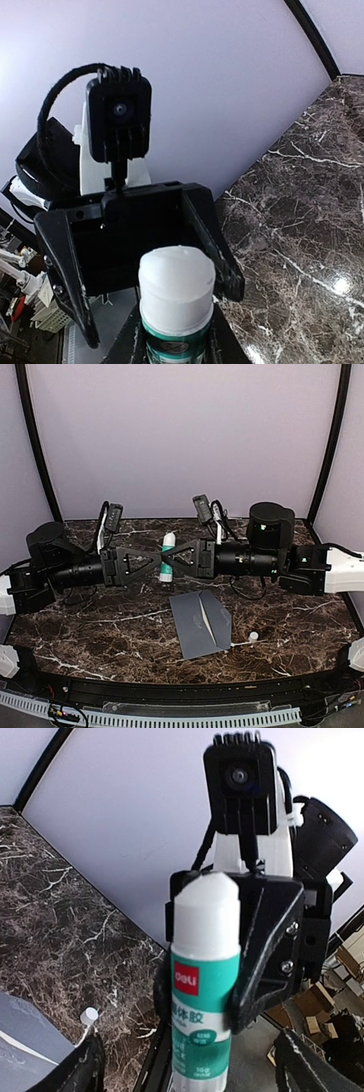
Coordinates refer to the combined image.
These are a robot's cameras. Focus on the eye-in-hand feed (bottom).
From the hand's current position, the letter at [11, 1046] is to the left.
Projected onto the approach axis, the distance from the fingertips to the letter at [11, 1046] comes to 111 mm.
